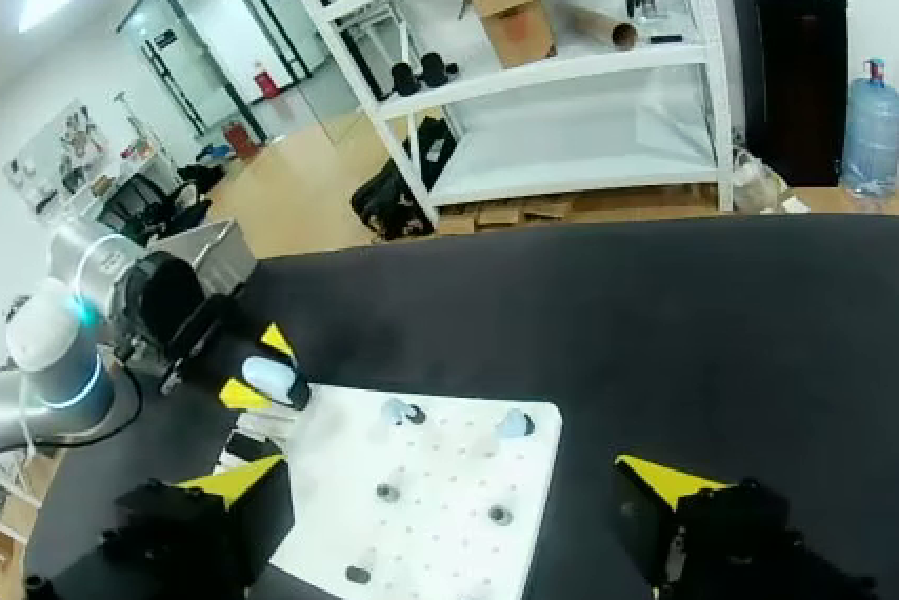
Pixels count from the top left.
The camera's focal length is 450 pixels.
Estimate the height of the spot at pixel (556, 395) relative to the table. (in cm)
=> Approx. 0.0 centimeters.
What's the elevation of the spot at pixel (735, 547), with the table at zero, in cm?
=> Approx. 17.9 centimeters.
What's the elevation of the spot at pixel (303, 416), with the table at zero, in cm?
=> Approx. 0.0 centimeters.
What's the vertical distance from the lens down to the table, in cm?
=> Approx. 26.0 centimeters.
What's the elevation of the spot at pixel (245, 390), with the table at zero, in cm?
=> Approx. 4.5 centimeters.
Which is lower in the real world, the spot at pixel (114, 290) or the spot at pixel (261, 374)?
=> The spot at pixel (261, 374).
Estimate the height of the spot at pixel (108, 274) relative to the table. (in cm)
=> Approx. 17.7 centimeters.
